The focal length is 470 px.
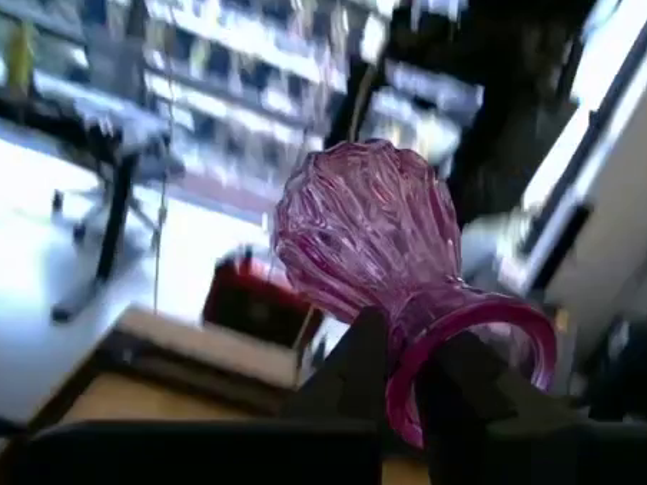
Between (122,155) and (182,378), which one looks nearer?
(182,378)

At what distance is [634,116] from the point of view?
2704mm

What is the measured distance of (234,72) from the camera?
9.614 feet

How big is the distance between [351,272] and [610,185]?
10.869 feet

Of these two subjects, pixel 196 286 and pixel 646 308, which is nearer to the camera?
pixel 196 286

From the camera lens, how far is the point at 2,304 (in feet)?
6.26

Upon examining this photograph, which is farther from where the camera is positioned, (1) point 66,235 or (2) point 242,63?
(2) point 242,63

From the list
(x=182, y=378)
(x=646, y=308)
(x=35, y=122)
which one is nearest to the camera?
(x=182, y=378)

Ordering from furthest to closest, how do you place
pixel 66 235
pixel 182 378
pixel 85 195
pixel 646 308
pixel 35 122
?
pixel 646 308
pixel 85 195
pixel 66 235
pixel 35 122
pixel 182 378

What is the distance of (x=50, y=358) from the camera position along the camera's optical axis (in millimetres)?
1745

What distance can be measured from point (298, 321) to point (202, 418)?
134.1 centimetres

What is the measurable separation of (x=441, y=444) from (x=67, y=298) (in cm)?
229.4

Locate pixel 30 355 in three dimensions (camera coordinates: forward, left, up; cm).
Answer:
(172.5, 105.4, -40.9)

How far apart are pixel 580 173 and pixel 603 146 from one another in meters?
0.21

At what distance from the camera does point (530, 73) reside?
365 millimetres

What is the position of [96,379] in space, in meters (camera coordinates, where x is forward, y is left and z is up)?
(0.652, 0.310, -0.189)

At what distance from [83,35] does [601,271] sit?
3.57 meters

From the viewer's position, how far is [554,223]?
100.65 inches

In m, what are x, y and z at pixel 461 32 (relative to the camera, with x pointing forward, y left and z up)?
(0.382, -0.116, 0.177)

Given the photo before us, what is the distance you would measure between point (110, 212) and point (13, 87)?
2.214 feet

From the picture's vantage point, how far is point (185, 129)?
305.5 cm

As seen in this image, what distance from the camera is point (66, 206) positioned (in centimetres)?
272.3

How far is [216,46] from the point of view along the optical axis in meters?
2.88
